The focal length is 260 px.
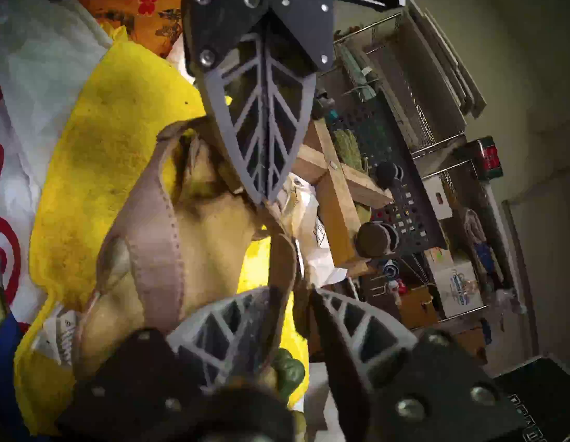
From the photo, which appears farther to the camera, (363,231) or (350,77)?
(350,77)

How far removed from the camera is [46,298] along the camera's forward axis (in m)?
0.098

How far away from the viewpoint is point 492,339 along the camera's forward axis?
2.154m

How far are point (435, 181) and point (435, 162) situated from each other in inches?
17.67

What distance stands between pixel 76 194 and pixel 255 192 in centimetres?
9.7

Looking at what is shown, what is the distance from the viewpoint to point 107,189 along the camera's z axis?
0.457 ft

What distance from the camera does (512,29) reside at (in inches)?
67.90

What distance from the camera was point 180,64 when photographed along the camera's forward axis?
29.5 cm

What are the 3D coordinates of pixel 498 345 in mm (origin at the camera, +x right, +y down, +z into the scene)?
(2166, 1281, 2144)

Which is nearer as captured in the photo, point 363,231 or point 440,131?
point 363,231

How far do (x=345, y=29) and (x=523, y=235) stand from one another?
2.724 metres

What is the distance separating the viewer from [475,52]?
1.897 metres

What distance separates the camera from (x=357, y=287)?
2090 millimetres

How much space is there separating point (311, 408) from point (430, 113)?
2.331 meters

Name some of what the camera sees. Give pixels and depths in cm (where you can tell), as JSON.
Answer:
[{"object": "yellow towel", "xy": [106, 169], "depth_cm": 13.9}, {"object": "brown strap", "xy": [283, 256], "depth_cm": 11.9}, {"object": "shoe", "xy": [207, 227]}]

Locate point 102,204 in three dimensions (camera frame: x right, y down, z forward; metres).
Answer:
(-0.105, -0.009, 0.136)

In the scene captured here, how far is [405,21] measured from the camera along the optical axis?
6.241 feet

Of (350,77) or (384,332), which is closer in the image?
(384,332)
